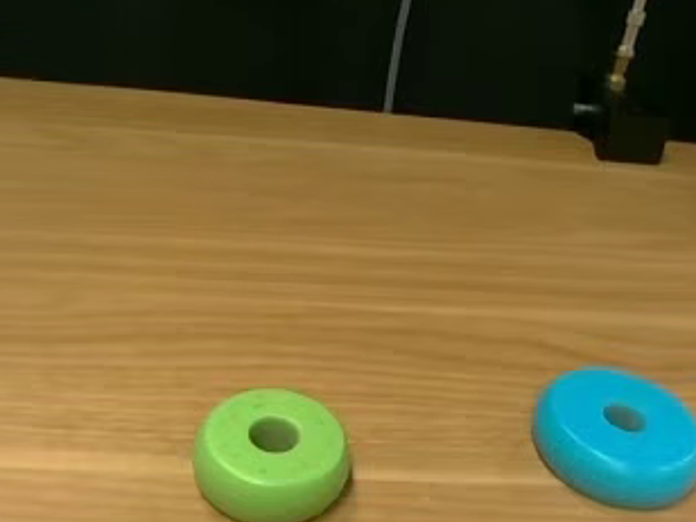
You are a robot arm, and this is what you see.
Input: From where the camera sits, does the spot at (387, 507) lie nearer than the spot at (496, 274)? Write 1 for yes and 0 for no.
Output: 1
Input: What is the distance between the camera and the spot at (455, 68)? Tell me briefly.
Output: The depth is 0.716 m.
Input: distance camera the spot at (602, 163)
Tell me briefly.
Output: About 0.593 m from the camera.
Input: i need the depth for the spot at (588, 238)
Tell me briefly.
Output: Depth: 0.496 m.
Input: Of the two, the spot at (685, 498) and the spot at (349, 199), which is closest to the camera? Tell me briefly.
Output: Closer: the spot at (685, 498)
